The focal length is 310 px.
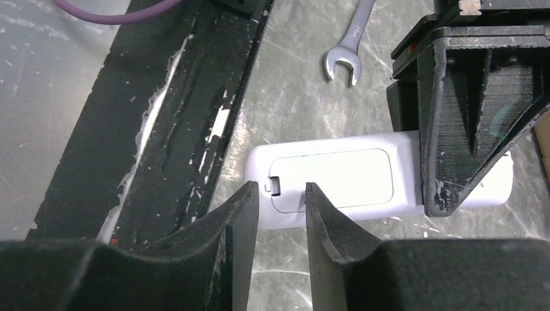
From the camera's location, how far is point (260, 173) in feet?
0.516

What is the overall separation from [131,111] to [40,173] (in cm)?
8.3

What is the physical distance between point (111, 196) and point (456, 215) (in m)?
0.389

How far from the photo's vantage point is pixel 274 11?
0.345 metres

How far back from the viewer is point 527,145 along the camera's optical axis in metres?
0.452

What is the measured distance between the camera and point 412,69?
17.0cm

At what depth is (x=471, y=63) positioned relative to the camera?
0.138m

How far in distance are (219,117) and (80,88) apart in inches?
4.63

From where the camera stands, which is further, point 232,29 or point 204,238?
point 232,29

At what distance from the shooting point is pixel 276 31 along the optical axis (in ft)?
1.123

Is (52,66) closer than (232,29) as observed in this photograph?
Yes

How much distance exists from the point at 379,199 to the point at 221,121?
0.636ft

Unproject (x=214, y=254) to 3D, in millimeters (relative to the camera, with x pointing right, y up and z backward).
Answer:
(-14, -23, -74)

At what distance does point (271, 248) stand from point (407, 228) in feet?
0.547

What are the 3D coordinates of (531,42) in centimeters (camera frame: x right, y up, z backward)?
(11.2, 4.9, -12.8)

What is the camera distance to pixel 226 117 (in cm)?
31.0

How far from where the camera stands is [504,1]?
12.8 centimetres

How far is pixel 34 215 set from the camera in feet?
0.811

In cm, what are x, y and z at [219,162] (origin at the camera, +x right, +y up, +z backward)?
(-5.2, -0.6, -30.2)

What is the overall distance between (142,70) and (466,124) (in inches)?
10.32

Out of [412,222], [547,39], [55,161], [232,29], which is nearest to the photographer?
[547,39]

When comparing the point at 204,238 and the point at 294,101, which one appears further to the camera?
the point at 294,101

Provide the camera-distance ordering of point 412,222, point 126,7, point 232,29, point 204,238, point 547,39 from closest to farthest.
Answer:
point 204,238 < point 547,39 < point 126,7 < point 232,29 < point 412,222
